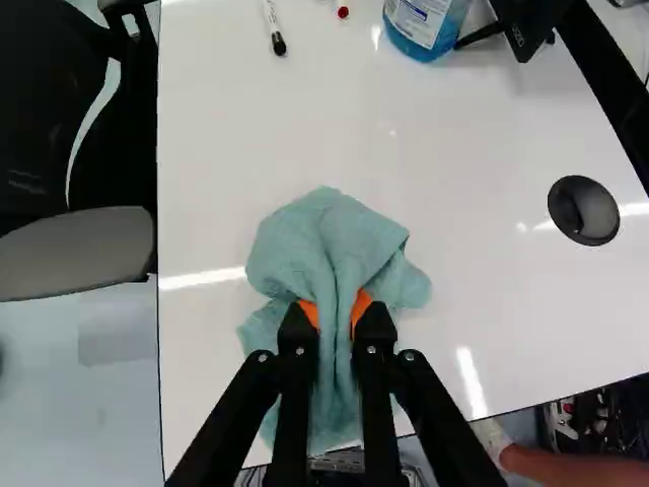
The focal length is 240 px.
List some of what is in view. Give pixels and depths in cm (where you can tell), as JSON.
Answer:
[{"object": "green towel", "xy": [331, 244]}, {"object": "round black grommet", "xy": [582, 211], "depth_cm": 28.3}, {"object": "white tabletop", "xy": [456, 304], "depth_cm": 26.0}]

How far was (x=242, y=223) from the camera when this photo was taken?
0.284 m

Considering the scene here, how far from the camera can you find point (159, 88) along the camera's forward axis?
333mm

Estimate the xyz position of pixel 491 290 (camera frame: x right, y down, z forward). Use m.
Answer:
(0.172, 0.041, 0.264)

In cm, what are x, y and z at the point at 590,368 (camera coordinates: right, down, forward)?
(26.8, 12.0, 24.4)

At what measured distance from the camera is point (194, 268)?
273 mm

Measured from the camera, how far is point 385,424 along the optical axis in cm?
9.2

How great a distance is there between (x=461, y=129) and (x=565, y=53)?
227 mm

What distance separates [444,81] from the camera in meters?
0.330

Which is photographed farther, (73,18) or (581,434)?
(581,434)

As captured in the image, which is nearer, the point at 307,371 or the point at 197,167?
the point at 307,371

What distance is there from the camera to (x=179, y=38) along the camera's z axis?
35.5 cm

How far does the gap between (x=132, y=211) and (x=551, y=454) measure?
1.198m

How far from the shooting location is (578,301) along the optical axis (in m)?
0.260

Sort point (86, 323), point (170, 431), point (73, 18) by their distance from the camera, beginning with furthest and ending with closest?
point (86, 323), point (73, 18), point (170, 431)

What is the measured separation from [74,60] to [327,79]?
558 mm

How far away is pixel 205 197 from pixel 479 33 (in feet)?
1.397

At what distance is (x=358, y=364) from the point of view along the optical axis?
0.400ft
